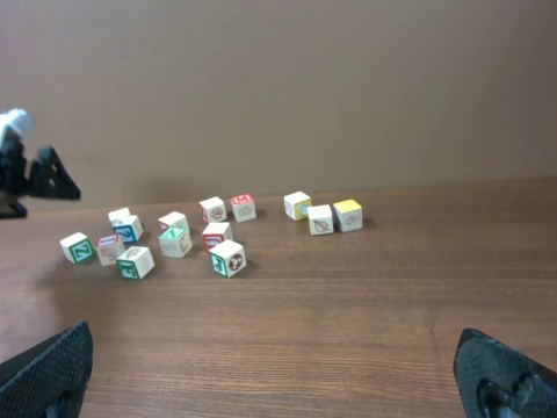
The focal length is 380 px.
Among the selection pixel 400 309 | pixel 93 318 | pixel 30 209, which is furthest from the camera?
pixel 30 209

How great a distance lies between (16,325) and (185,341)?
0.209 meters

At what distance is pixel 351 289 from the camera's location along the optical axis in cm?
39.8

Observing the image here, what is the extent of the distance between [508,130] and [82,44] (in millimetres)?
657

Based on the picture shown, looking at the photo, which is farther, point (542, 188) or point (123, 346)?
point (542, 188)

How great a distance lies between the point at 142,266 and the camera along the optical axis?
1.525 ft

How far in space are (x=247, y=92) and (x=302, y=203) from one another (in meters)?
0.193

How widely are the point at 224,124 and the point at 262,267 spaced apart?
0.264 meters

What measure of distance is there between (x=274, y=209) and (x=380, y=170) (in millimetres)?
183

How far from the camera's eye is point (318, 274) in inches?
16.88

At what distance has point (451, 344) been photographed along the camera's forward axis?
1.043 feet

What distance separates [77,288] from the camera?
0.464 m

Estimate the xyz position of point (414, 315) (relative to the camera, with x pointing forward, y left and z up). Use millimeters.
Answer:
(354, -128, -100)

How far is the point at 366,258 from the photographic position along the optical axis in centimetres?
44.6

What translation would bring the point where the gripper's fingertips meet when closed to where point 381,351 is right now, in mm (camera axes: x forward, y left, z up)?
(226, -89, -86)

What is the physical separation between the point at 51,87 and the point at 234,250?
1.432 ft

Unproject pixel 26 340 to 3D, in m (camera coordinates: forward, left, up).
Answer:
(0.388, 0.265, -0.138)

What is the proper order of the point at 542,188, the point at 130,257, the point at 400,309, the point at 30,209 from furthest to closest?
the point at 30,209, the point at 542,188, the point at 130,257, the point at 400,309

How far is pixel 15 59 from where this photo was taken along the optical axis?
591 mm

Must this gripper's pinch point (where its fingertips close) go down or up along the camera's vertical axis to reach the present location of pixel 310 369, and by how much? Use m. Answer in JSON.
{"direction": "down", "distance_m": 0.099}

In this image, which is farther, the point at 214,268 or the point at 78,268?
the point at 78,268

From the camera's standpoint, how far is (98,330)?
38.9 centimetres

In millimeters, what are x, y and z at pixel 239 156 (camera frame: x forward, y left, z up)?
(627, 65, 88)

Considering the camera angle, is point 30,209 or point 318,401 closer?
point 318,401

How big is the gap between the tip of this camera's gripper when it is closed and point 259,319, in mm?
289

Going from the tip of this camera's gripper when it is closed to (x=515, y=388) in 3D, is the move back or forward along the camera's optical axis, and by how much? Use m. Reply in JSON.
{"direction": "back", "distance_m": 0.022}

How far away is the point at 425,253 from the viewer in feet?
1.439
